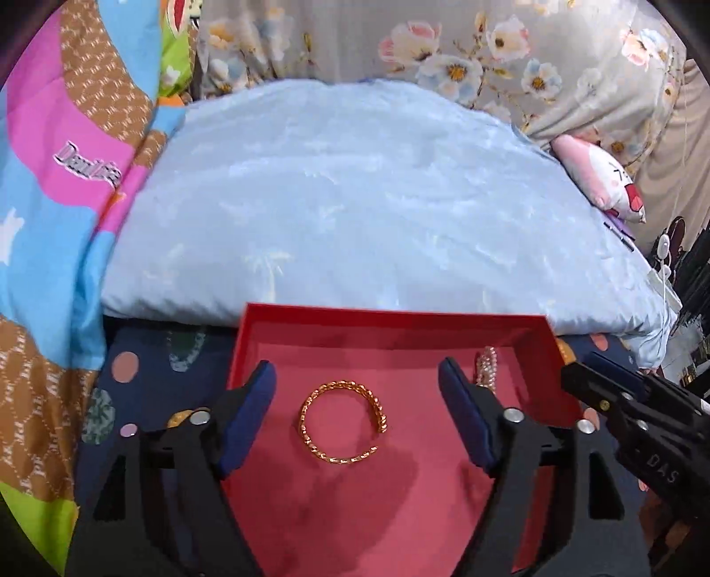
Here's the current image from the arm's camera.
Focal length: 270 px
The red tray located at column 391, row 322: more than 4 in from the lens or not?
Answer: yep
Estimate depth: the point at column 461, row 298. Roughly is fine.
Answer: approximately 21 cm
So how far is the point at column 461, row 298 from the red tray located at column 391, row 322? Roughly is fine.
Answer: approximately 7 cm
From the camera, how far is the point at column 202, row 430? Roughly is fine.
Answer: approximately 6 cm
